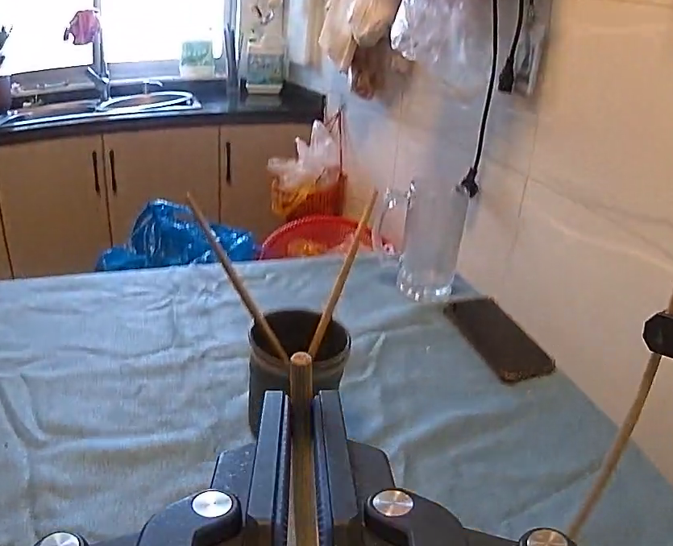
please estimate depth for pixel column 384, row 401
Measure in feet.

Maybe 1.6 ft.

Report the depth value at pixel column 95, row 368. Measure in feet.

1.5 ft, roughly.

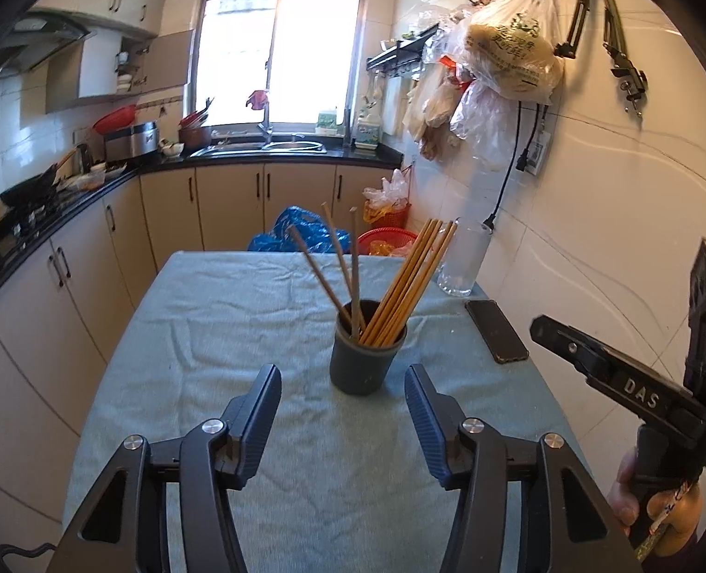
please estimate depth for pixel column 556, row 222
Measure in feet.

Maybe 1.7 ft.

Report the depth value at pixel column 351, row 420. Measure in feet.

1.0 ft, roughly.

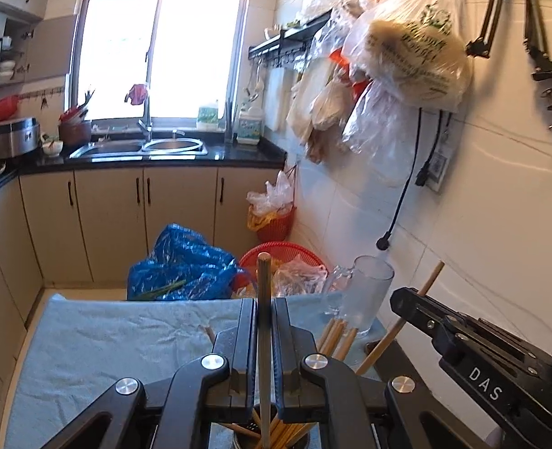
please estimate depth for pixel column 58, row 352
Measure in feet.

Maybe 1.1 ft.

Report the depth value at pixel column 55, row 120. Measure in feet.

4.3 ft, roughly.

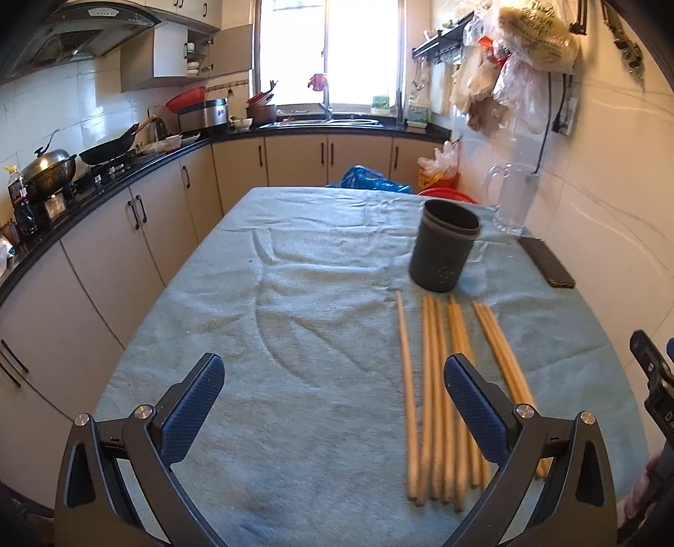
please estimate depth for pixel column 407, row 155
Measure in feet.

Maybe 4.4 ft.

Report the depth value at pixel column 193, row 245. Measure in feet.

4.3 ft, roughly.

